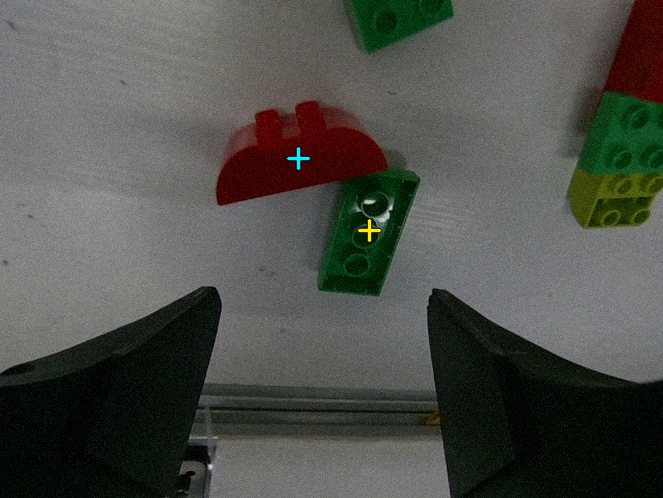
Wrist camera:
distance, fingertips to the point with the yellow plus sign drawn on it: 5.2 cm
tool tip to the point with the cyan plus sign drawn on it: 5.0 cm
